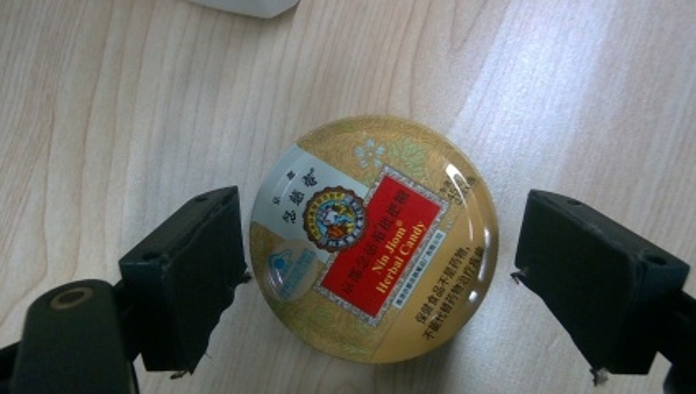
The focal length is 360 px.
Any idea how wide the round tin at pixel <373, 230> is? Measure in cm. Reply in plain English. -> The breadth of the round tin at pixel <373, 230> is about 5.9 centimeters.
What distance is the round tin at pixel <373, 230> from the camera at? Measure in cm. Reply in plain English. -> The camera sees the round tin at pixel <373, 230> at a depth of 8.4 centimeters.
